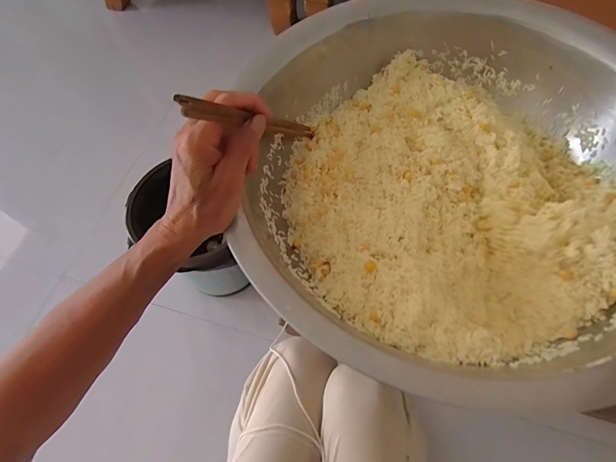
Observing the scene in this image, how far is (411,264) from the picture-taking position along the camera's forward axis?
0.31 m

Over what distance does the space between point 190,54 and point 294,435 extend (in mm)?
1859

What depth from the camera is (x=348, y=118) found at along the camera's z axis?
43.1 cm

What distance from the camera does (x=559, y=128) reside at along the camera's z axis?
0.42m

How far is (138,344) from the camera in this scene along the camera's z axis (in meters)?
0.74

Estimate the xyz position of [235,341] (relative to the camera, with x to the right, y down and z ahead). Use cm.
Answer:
(-16.4, 25.0, 84.2)

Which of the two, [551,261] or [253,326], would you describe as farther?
[253,326]

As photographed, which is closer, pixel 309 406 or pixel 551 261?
pixel 551 261

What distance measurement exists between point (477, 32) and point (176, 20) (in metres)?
1.60

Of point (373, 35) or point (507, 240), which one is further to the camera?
point (373, 35)

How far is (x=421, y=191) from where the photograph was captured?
14.61 inches

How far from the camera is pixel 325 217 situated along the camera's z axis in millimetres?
363

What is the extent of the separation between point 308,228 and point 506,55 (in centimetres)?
30.5

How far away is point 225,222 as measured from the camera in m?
0.28

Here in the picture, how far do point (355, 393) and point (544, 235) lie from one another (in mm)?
228

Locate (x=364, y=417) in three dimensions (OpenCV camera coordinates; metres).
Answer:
(0.055, 0.180, 0.361)

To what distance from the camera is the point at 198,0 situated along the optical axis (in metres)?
1.65

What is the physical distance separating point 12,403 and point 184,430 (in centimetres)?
62.0

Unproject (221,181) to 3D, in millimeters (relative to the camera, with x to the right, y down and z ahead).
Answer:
(-62, -36, 266)

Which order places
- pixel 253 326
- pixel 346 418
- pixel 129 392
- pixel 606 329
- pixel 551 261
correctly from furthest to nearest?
pixel 253 326 > pixel 129 392 > pixel 346 418 > pixel 551 261 > pixel 606 329

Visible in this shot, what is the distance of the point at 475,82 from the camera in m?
0.45

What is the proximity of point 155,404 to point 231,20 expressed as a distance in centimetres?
173.5

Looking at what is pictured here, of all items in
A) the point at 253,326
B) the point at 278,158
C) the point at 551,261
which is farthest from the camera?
the point at 253,326
